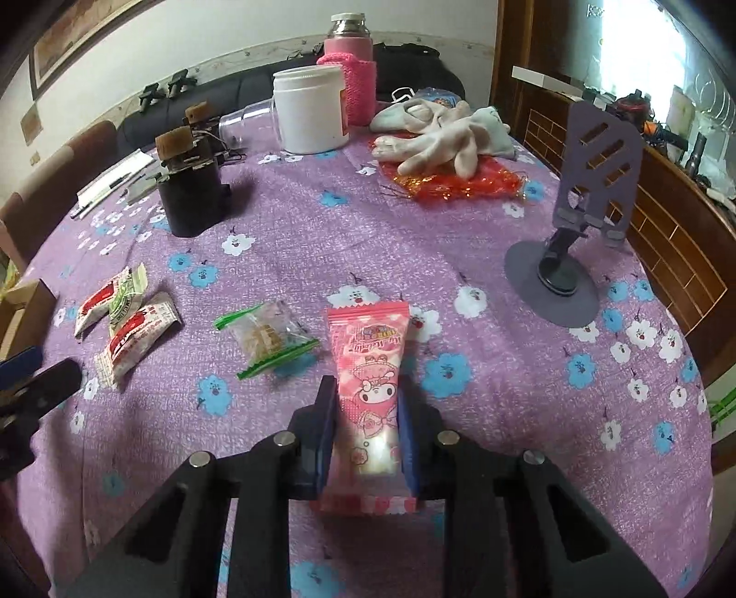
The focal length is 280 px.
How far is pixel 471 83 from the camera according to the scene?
1088 mm

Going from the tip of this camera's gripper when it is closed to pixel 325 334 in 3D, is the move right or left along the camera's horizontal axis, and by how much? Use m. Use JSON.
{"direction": "left", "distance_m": 0.022}

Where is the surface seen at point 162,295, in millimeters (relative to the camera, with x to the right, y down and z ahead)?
(-145, -10, 162)

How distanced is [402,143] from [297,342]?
0.220 meters

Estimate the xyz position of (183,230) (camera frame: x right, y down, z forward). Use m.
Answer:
(-0.154, -0.067, 0.195)

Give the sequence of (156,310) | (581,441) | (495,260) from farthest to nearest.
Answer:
(495,260)
(156,310)
(581,441)

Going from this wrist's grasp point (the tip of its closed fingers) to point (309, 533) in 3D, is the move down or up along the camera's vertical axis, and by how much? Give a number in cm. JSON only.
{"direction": "down", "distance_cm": 5.6}

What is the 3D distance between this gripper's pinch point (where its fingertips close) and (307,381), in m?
0.029

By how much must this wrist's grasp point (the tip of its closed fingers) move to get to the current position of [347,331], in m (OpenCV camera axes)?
(-0.010, -0.026, 0.001)

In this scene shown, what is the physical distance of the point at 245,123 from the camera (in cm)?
27.3

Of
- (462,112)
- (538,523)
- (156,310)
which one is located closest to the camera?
(538,523)

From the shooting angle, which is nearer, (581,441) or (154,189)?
(581,441)

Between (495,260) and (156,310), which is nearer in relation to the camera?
(156,310)

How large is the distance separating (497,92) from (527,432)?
1538 millimetres

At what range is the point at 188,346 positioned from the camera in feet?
0.469

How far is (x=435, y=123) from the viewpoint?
26.6 centimetres

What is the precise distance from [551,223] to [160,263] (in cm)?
33.1

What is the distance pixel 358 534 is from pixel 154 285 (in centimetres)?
21.0

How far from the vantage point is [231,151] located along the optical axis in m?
0.294

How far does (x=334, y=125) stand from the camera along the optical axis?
272mm

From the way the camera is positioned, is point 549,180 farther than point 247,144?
No

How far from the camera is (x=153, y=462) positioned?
10.0 cm

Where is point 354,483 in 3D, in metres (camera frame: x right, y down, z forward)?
(-0.004, 0.065, 0.091)

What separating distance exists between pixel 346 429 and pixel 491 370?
0.244 ft

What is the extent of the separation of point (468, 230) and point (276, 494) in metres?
0.198

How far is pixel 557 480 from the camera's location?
0.052 metres

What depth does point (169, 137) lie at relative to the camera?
155mm
